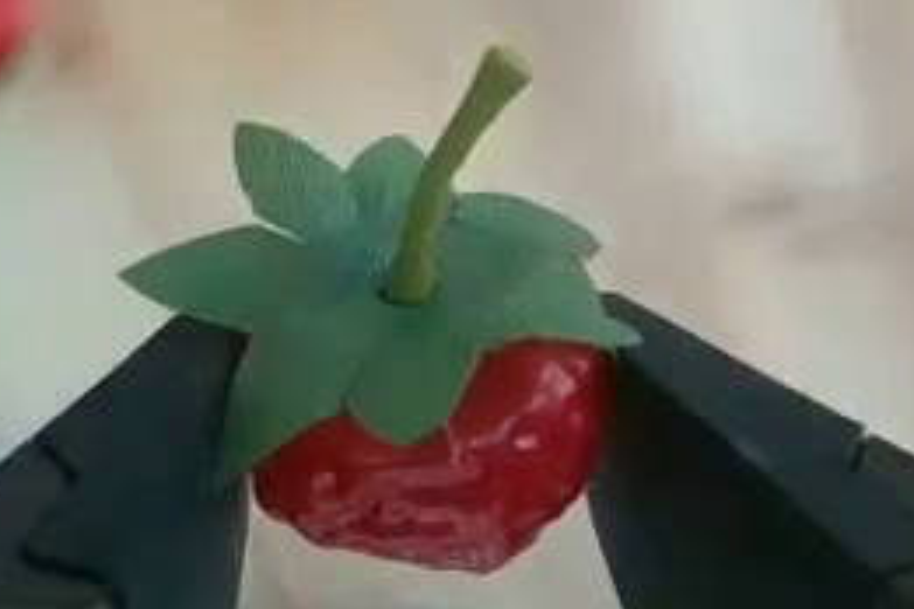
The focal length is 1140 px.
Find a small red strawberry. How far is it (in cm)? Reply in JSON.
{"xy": [425, 463], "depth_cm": 8.3}
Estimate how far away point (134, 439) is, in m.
0.074
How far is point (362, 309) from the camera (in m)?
0.089
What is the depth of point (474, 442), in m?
0.083
